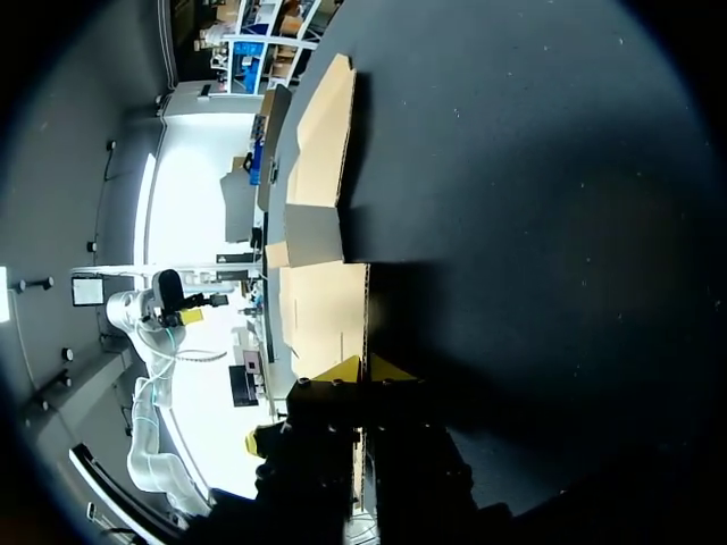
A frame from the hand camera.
<question>How far does the camera sit from the spot at pixel (479, 294)?</question>
<answer>7.2 centimetres</answer>
<question>How far off is the spot at pixel (452, 270) from the cardboard at (323, 312)?</question>
<answer>14.1 centimetres</answer>
<question>How far is the spot at pixel (399, 254) beyond the spot at pixel (452, 270) as seen from the camera?</question>
<answer>2.9 centimetres</answer>
<question>The cardboard at (323, 312) or the spot at pixel (281, 91): which one is nearer the camera?</question>
<answer>the cardboard at (323, 312)</answer>
<question>How far away from the viewer does the spot at pixel (381, 303) sit?</question>
<answer>12.6 centimetres</answer>
